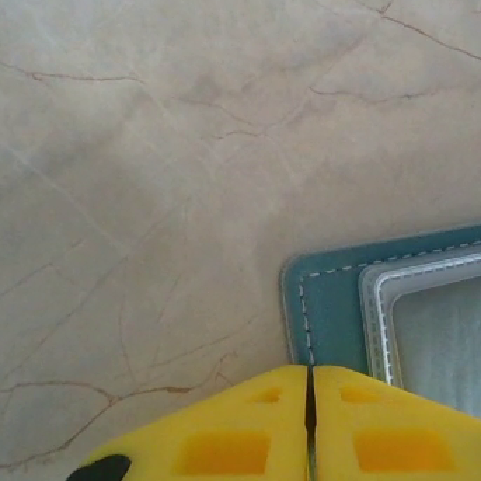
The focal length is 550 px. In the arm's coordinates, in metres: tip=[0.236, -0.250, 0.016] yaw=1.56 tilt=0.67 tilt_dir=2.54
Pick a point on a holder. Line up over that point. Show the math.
Holder: pixel (323, 299)
Where the gripper would land: (304, 392)
Offset right in the picture ≈ 0.003 m
Offset up in the picture ≈ 0.016 m
Picture right, in the arm's axes = (cos(yaw), sin(yaw)) = (cos(1.56), sin(1.56)) = (0.011, 1.000)
Picture up, in the arm's axes = (-sin(yaw), cos(yaw)) = (-1.000, 0.011)
Move = offset right · picture right + offset up · picture up = 0.003 · (0.011, 1.000) + 0.016 · (-1.000, 0.011) = (-0.016, 0.003) m
Goal = tip + move = (0.236, -0.250) + (-0.016, 0.003) = (0.220, -0.247) m
Length of the move = √((-0.016)² + 0.003²) = 0.016 m
Lined up before the move (within 0.02 m)? 0.016 < 0.02, so yes
